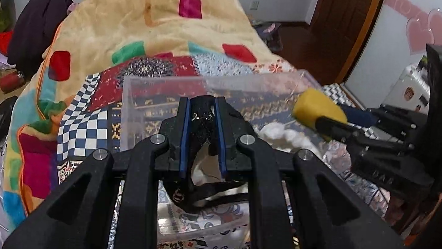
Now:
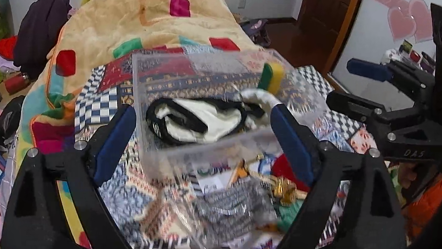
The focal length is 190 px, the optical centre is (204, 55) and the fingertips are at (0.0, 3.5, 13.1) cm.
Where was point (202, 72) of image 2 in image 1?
[214, 90]
